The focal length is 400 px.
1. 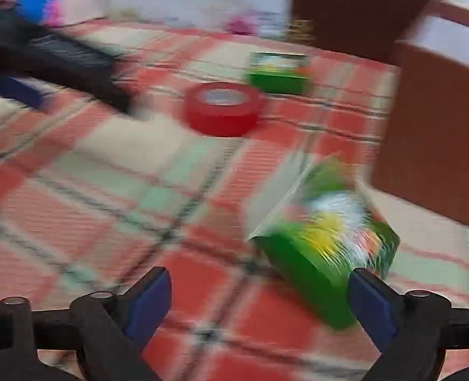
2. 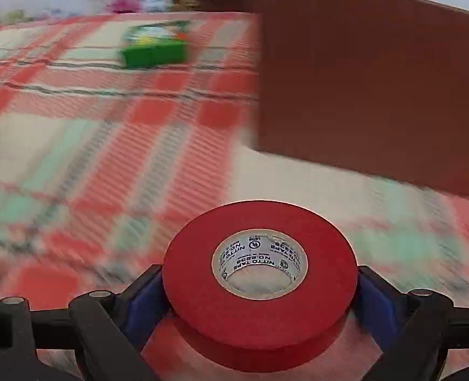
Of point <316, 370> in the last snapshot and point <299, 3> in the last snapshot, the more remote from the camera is point <299, 3> in the last snapshot.
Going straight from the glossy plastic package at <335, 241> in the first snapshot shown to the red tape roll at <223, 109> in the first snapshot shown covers 180 mm.
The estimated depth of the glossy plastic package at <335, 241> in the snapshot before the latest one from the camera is 153 mm.
